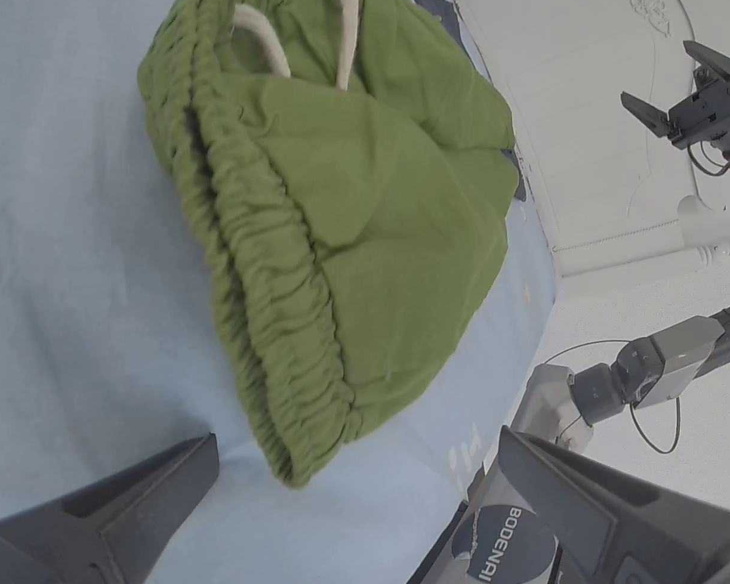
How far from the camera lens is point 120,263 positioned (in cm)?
7.4

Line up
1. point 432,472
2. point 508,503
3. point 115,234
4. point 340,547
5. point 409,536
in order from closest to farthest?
point 115,234
point 340,547
point 409,536
point 432,472
point 508,503

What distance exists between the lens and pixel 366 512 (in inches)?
4.75

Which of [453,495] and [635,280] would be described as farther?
[635,280]

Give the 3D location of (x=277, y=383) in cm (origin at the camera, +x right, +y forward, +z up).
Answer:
(-2.2, 7.5, -2.3)

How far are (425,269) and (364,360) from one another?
3.9cm

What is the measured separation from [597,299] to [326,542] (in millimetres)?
894

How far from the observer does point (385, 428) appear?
0.472ft

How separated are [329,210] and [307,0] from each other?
3.39 inches

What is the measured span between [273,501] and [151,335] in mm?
69

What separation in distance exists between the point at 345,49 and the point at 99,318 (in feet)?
0.43

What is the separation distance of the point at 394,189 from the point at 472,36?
1090 millimetres

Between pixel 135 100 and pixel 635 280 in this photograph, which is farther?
pixel 635 280

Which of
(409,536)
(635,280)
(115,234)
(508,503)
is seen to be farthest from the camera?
(635,280)

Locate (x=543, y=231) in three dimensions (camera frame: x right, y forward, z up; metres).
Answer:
(0.499, 0.786, 0.168)

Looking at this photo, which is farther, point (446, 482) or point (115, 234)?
point (446, 482)

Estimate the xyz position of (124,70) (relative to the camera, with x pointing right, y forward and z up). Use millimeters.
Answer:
(-85, 76, 78)

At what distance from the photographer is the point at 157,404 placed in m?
0.07

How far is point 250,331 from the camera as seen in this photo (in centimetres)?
7.2

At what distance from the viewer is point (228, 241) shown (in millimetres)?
70

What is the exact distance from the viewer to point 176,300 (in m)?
0.09

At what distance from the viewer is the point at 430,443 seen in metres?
0.17

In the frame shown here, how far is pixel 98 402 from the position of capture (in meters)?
0.06
